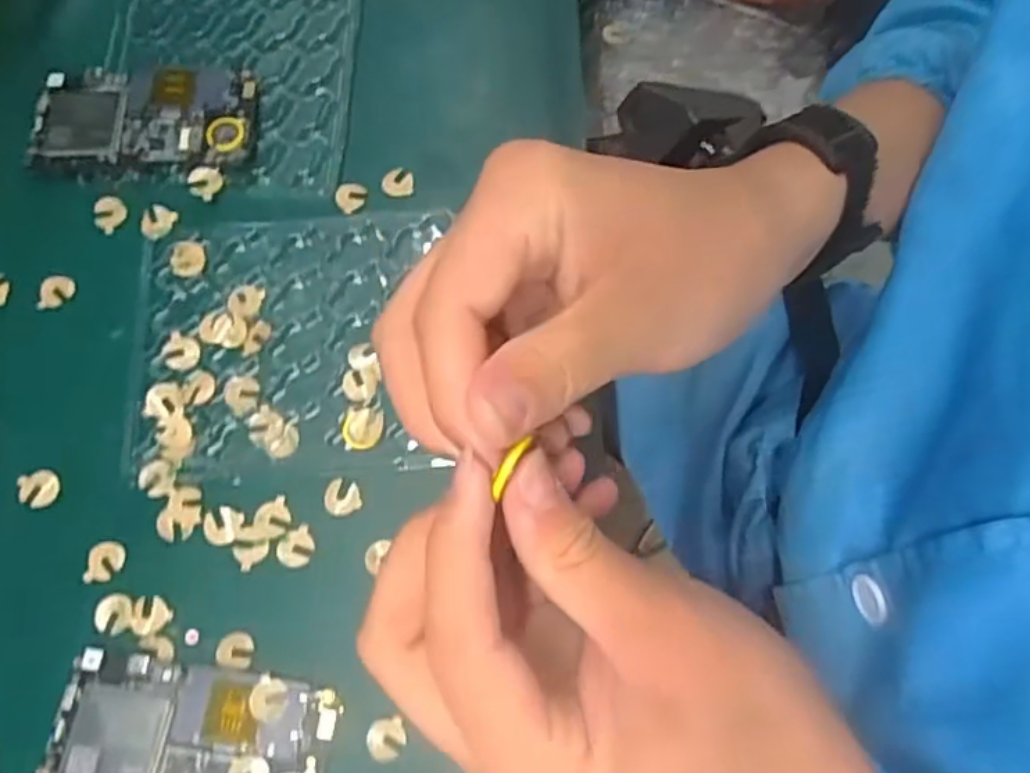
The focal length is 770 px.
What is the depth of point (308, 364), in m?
0.411
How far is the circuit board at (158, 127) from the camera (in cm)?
44.5
